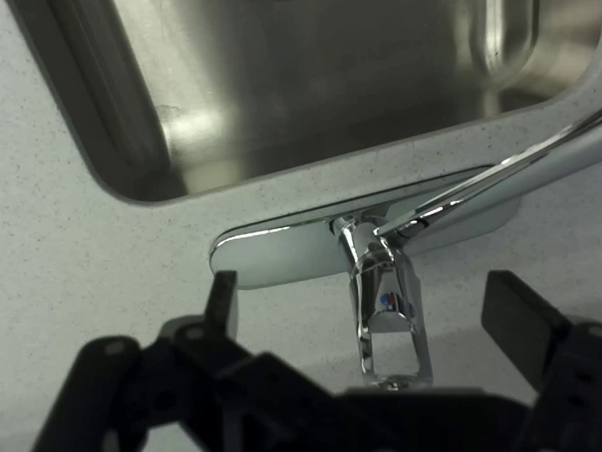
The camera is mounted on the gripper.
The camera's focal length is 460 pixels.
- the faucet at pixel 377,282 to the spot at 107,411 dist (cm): 23
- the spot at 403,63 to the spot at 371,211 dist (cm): 19
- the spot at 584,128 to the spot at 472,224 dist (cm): 16
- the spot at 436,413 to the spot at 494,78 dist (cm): 44
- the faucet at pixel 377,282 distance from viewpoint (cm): 30
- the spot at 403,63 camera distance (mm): 469
